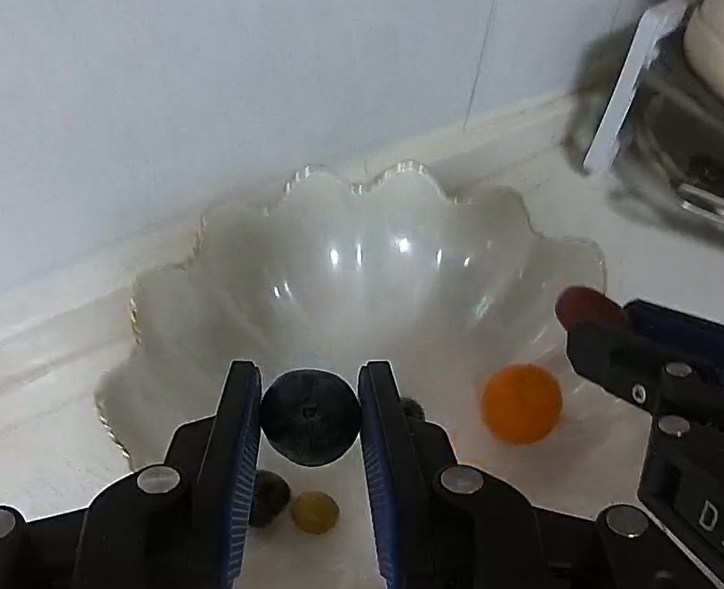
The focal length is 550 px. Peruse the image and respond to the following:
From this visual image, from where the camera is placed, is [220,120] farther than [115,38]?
Yes

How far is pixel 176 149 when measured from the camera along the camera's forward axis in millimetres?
265

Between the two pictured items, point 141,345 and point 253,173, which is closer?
point 141,345

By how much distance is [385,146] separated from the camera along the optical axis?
36.5 centimetres

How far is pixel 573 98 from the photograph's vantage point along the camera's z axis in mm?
467

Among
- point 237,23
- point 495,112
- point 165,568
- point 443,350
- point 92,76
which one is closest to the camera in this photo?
point 165,568

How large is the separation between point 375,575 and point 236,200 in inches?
8.73

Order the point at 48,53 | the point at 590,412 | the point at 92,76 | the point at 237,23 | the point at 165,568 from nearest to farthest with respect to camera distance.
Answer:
1. the point at 165,568
2. the point at 48,53
3. the point at 92,76
4. the point at 237,23
5. the point at 590,412

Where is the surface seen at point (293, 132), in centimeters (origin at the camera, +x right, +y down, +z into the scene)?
(-3.9, -9.4, 30.7)

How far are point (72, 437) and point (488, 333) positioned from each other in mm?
255

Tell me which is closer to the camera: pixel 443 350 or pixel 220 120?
pixel 220 120

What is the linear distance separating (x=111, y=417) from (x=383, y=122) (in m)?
0.245

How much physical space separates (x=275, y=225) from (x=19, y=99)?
0.529ft

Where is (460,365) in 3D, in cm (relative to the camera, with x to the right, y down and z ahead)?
(5.9, 4.3, 32.4)

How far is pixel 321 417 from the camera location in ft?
0.382

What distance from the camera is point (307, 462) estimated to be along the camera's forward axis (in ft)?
0.393

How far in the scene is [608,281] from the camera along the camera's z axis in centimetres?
39.4

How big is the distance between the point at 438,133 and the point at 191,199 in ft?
0.622

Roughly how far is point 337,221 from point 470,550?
27.2 centimetres

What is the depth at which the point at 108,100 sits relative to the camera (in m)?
0.220

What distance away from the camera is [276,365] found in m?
0.313

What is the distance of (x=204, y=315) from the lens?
0.288 metres

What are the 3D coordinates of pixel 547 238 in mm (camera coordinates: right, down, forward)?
(114, -33, 323)
